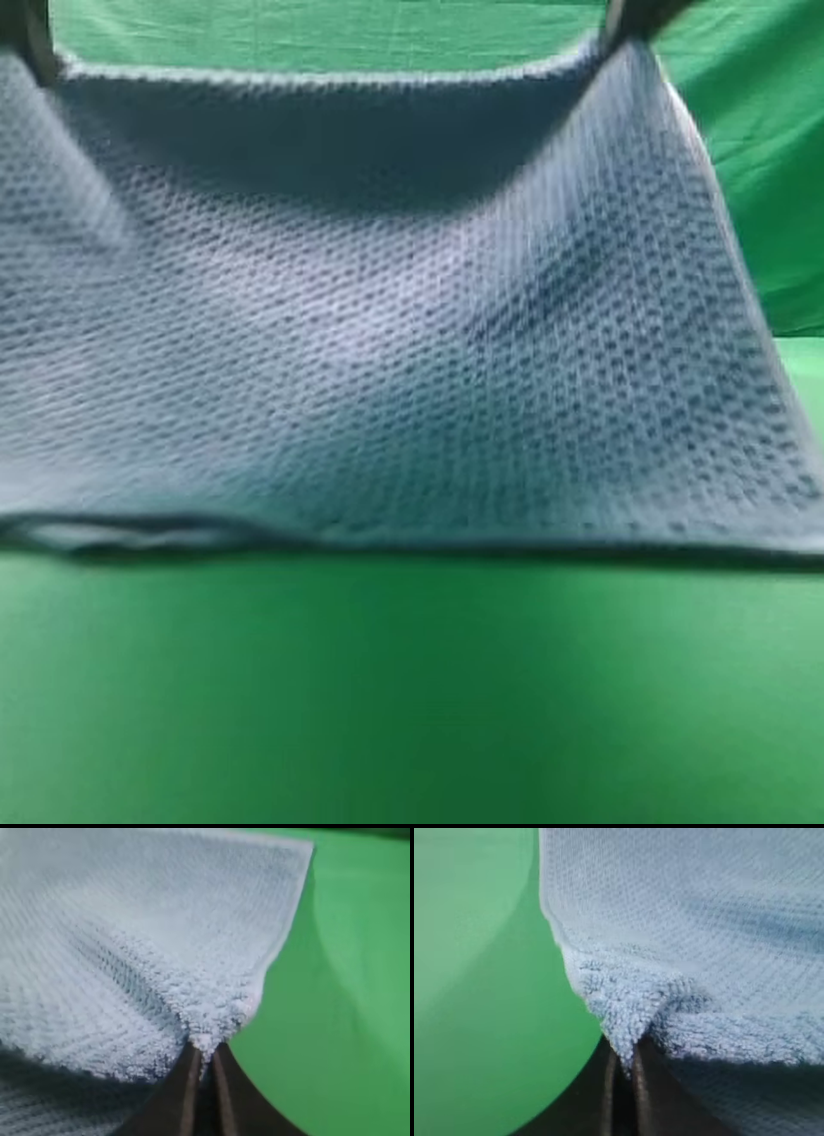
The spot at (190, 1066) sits ten centimetres from the camera.
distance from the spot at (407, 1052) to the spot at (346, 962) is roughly nine centimetres
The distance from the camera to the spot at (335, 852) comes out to thirty-six centimetres.
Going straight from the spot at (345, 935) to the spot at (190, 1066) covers twenty-seven centimetres.
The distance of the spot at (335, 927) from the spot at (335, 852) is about ten centimetres.
